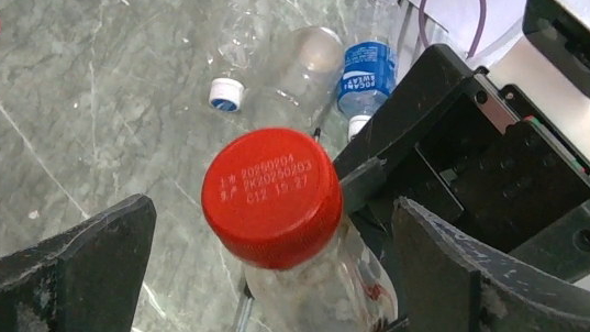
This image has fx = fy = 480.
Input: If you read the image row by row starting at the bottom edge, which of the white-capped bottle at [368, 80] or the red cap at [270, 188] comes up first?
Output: the red cap
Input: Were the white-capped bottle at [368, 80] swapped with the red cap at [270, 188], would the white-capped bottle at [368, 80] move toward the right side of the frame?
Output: no
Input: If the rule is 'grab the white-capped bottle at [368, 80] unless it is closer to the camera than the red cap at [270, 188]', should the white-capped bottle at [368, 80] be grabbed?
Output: yes
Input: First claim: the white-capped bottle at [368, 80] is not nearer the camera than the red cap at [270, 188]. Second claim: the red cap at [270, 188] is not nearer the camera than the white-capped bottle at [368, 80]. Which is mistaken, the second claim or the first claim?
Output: the second claim
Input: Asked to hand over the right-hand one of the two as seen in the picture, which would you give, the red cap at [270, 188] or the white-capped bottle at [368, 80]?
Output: the white-capped bottle
